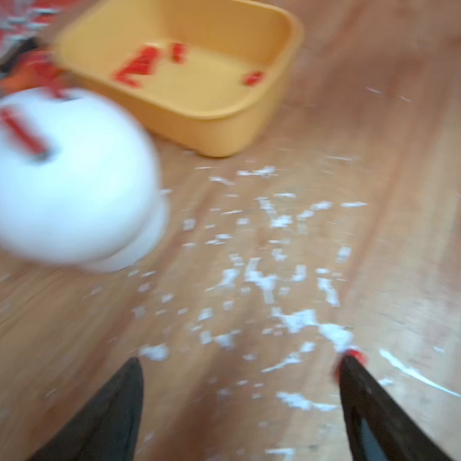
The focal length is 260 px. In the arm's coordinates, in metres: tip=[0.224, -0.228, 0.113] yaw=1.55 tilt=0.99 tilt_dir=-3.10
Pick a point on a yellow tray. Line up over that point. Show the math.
Yellow tray: at (248, 45)
Spot straight below the gripper: (253, 374)
Offset right in the picture ≈ 0.007 m
Offset up in the picture ≈ 0.323 m
Picture right, in the arm's axes = (cos(yaw), sin(yaw)) = (cos(1.55), sin(1.55)) = (0.021, 1.000)
Picture up, in the arm's axes = (-sin(yaw), cos(yaw)) = (-1.000, 0.021)
Move = offset right × picture right + offset up × picture up = 0.007 × (0.021, 1.000) + 0.323 × (-1.000, 0.021) = (-0.323, 0.014) m
New position = tip + move = (0.224, -0.228) + (-0.323, 0.014) = (-0.099, -0.214) m
Distance to move = √((-0.323)² + 0.014²) = 0.323 m
Lined up already (within 0.02 m)? 0.323 ≥ 0.02, so no
